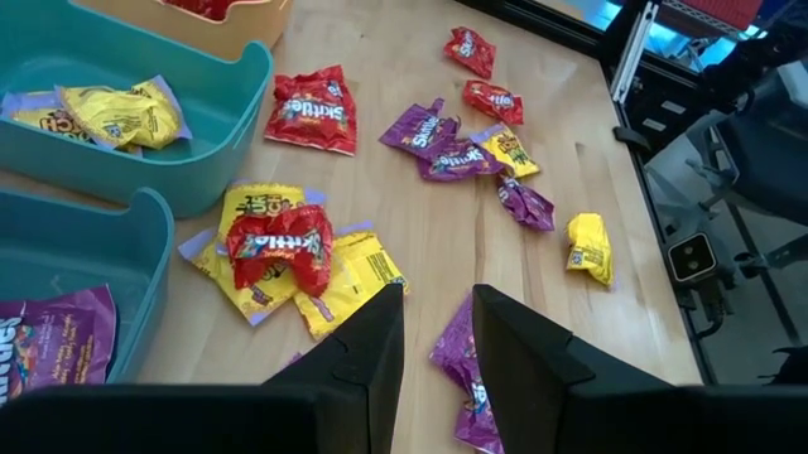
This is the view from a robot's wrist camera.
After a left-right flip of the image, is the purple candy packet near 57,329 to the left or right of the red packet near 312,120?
right
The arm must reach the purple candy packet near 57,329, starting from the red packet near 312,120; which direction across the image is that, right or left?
left
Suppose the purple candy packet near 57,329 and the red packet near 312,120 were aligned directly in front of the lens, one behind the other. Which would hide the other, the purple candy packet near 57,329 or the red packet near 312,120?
the purple candy packet
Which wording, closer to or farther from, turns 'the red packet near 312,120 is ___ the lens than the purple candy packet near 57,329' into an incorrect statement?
closer to
